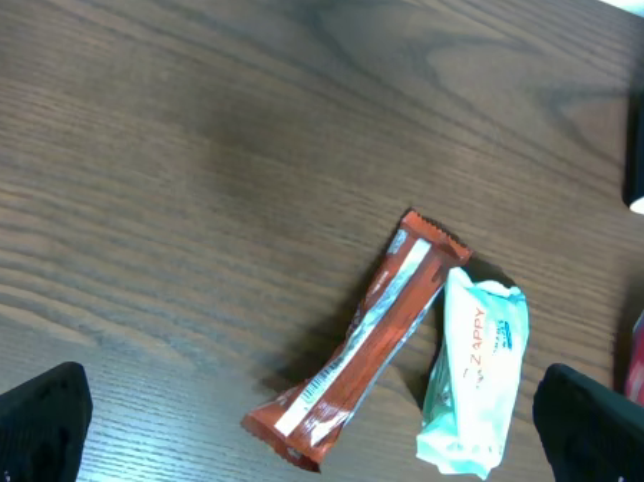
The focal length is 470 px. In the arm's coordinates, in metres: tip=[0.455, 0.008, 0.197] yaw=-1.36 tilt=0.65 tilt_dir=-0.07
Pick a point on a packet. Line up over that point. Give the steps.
Packet: pixel (297, 423)
Spot straight below the gripper: (241, 331)
Gap right in the picture ≈ 0.030 m
Gap up in the picture ≈ -0.047 m
Picture right, in the arm's axes = (cos(yaw), sin(yaw)) = (cos(-1.36), sin(-1.36)) = (0.209, -0.978)
Picture up, in the arm's axes = (-sin(yaw), cos(yaw)) = (0.978, 0.209)
Move = gap right × picture right + gap up × picture up = 0.030 × (0.209, -0.978) + (-0.047) × (0.978, 0.209) = (-0.040, -0.039) m
Target = tip + move = (0.455, 0.008) + (-0.040, -0.039) = (0.415, -0.031) m
Length of the move = √((-0.040)² + (-0.039)²) = 0.056 m
Lined up before the move (within 0.02 m)? 0.056 ≥ 0.02, so no
